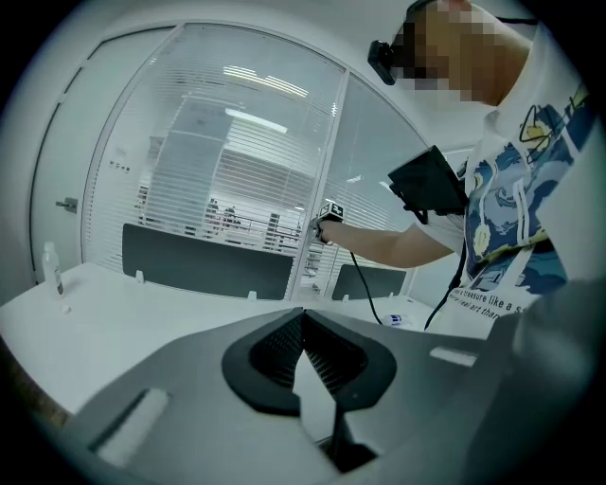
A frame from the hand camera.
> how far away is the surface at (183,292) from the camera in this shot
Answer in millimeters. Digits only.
488
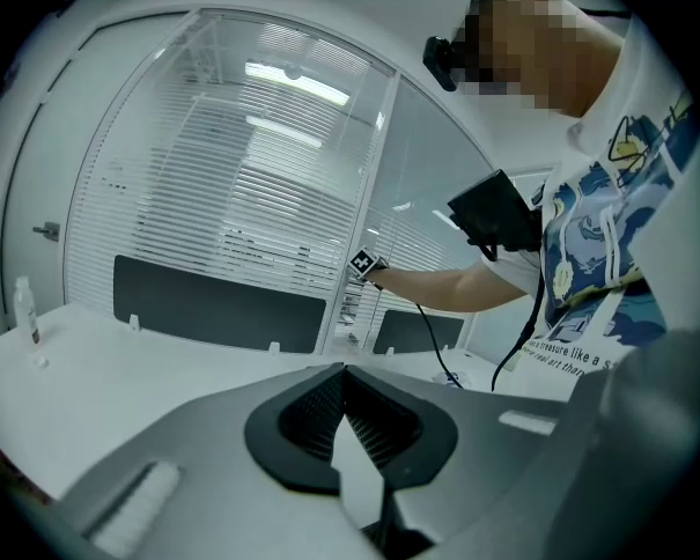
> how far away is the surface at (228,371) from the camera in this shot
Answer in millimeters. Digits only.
414
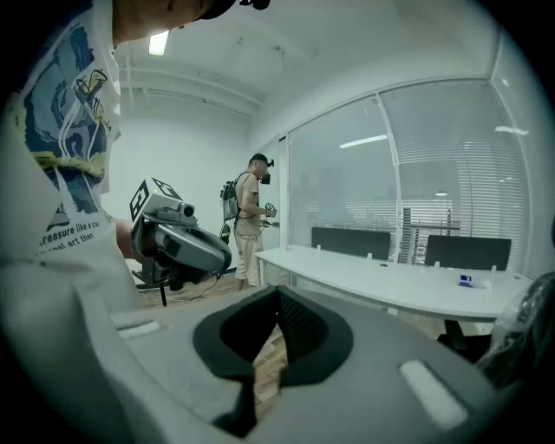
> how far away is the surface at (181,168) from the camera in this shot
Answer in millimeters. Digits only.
1842
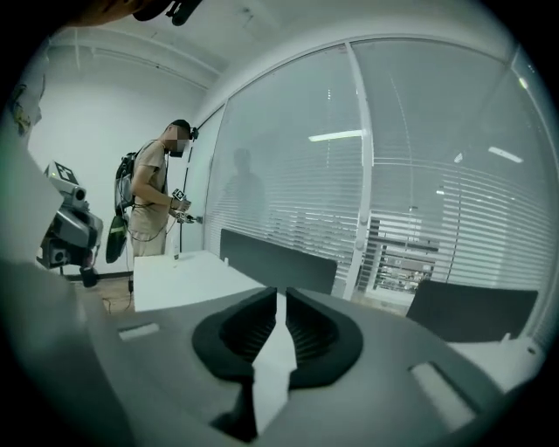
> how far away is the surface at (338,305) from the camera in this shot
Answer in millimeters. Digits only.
73
